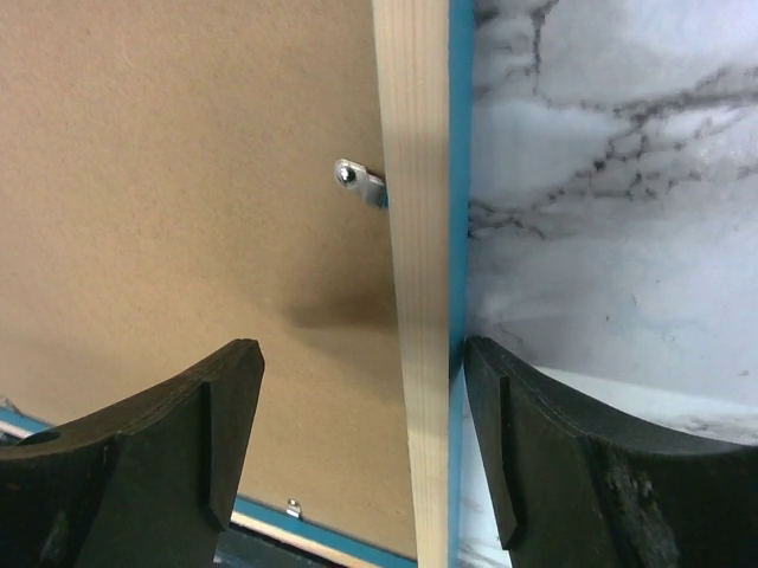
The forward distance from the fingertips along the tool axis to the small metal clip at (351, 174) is 2.1 cm.
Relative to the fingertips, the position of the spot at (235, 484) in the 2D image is lower.
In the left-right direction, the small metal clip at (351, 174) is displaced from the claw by 0.2 cm left.
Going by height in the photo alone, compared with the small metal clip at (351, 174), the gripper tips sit lower.
